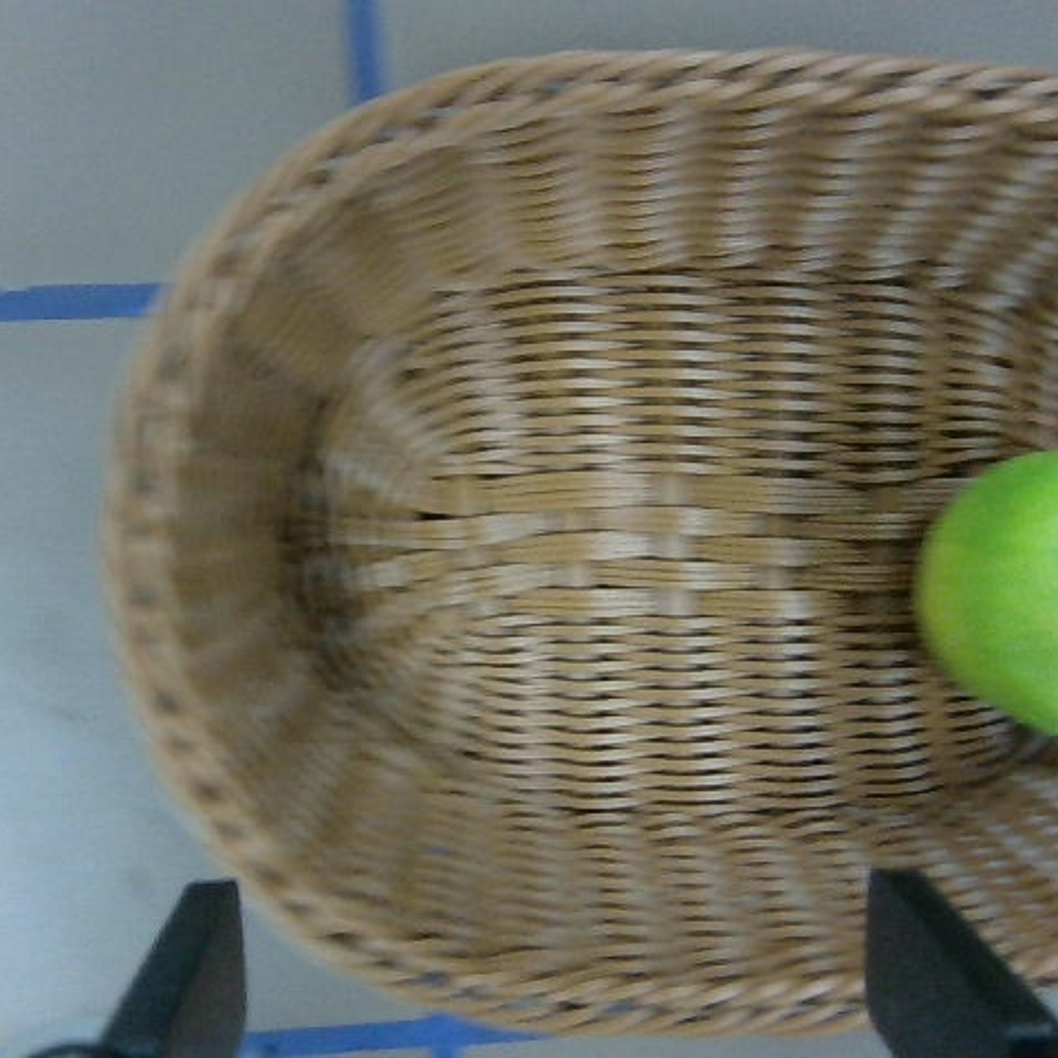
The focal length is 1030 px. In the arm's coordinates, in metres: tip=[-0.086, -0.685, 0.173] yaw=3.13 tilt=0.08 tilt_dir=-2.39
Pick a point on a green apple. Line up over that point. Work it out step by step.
Green apple: pixel (1043, 596)
Spot straight below the gripper: (486, 696)
Gap right in the picture ≈ 0.140 m
Gap up in the picture ≈ 0.033 m
Picture right, in the arm's axes = (cos(yaw), sin(yaw)) = (cos(3.13), sin(3.13)) = (-1.000, 0.012)
Picture up, in the arm's axes = (-sin(yaw), cos(yaw)) = (-0.012, -1.000)
Move = gap right × picture right + gap up × picture up = 0.140 × (-1.000, 0.012) + 0.033 × (-0.012, -1.000) = (-0.140, -0.031) m
New position = tip + move = (-0.086, -0.685) + (-0.140, -0.031) = (-0.226, -0.716) m
Distance to move = √((-0.140)² + (-0.031)²) = 0.143 m
Lined up before the move (within 0.02 m)? 0.143 ≥ 0.02, so no
